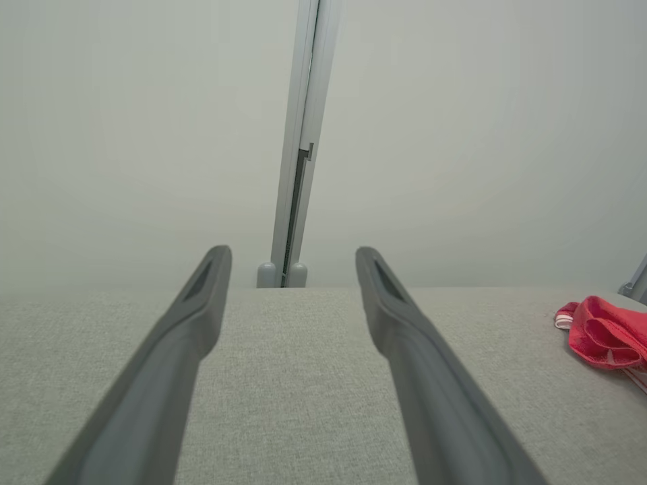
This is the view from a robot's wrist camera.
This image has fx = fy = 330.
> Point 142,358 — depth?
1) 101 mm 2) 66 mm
2
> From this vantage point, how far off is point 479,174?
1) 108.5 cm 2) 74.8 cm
2
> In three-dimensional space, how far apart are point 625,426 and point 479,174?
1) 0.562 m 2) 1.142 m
1
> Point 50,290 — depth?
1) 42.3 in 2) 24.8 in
2
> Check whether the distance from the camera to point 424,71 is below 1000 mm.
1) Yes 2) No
1
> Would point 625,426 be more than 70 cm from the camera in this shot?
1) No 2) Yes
1
